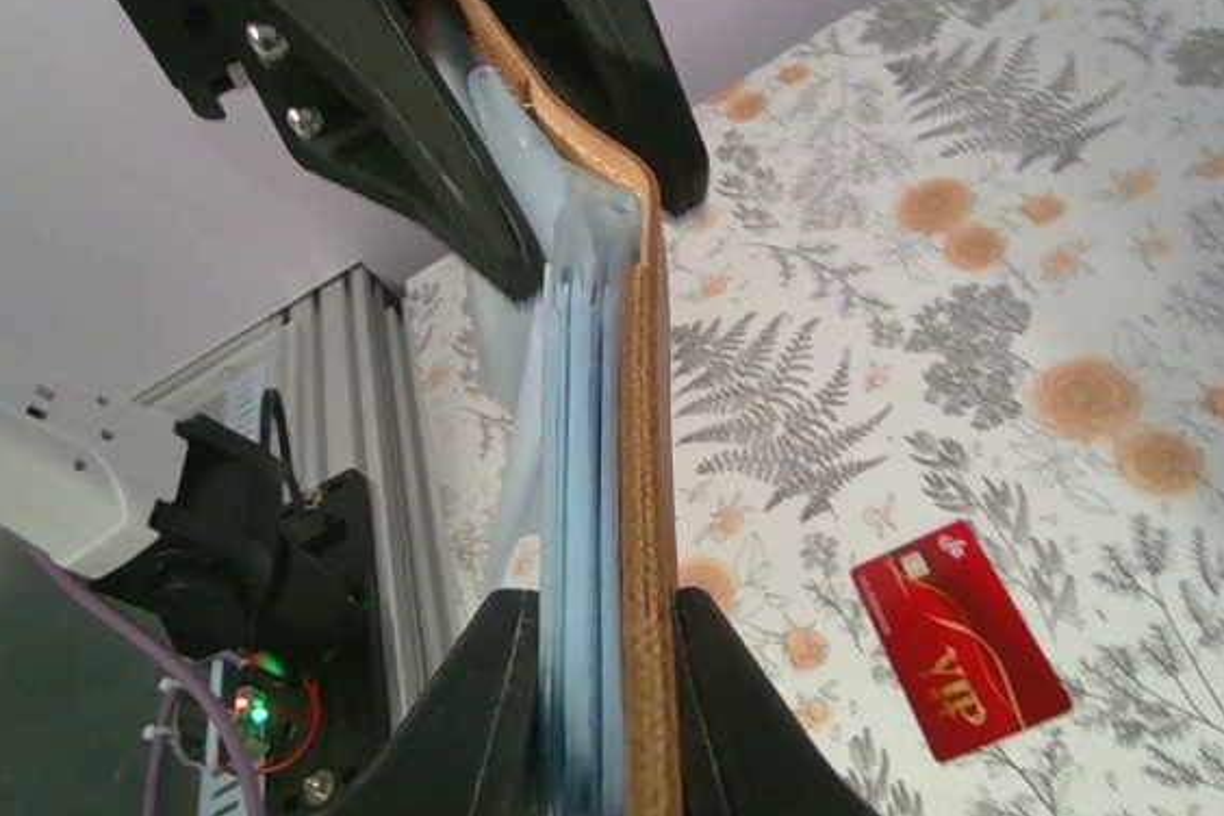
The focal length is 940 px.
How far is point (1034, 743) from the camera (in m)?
0.333
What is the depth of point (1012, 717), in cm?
34.2
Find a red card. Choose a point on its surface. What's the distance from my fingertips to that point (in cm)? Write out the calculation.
Where the fingertips would meet: at (610, 637), depth: about 9.5 cm
Red card: at (975, 671), depth: about 35.7 cm
Forward = object depth - fingertip depth = 35.7 - 9.5 = 26.2 cm
Right of the fingertips: about 14.6 cm
Down from the fingertips: about 10.7 cm
Total distance = sqrt(forward^2 + right^2 + down^2) = sqrt(26.2^2 + 14.6^2 + 10.7^2) = 31.8 cm
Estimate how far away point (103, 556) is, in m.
0.391
